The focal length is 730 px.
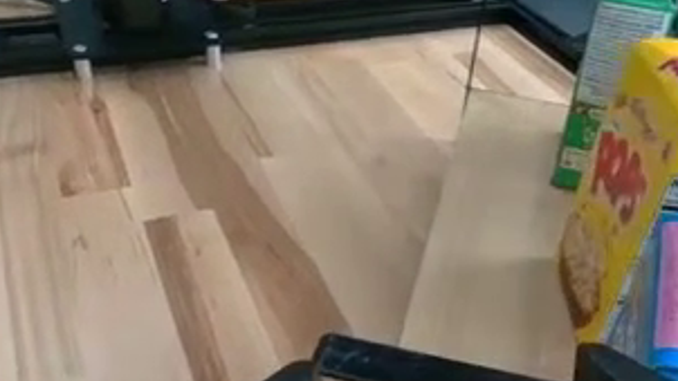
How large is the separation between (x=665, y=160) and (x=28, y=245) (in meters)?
0.356

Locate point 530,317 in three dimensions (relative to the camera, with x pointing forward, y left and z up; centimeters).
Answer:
(34.4, -9.3, -6.1)

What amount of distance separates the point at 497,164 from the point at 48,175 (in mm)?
298

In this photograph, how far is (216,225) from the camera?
46.6 centimetres

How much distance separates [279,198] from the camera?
49.3 centimetres

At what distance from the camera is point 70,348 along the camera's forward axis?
376 millimetres

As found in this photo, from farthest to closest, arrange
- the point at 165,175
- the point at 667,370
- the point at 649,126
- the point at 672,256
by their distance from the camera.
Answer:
the point at 165,175 → the point at 649,126 → the point at 672,256 → the point at 667,370

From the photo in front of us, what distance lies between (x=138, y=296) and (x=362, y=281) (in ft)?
0.417

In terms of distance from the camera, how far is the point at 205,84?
62.4 cm

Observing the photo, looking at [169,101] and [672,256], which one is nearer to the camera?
[672,256]

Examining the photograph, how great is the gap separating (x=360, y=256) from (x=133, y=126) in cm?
21.9

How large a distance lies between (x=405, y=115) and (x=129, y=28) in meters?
0.245

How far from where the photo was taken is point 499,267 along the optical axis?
373mm

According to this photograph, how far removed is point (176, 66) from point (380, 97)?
0.589 feet

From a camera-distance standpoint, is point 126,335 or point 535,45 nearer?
point 126,335

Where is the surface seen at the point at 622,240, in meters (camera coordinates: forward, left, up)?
(0.299, -0.120, -0.021)

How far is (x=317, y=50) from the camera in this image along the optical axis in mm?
687

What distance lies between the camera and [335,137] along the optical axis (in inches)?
22.16

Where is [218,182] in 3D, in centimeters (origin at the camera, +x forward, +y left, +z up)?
(50.4, 8.1, 0.4)

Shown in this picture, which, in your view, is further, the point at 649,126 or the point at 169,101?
the point at 169,101

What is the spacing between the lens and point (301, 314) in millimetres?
402

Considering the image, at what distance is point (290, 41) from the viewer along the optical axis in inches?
27.38

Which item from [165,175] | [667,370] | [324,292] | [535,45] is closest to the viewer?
[667,370]
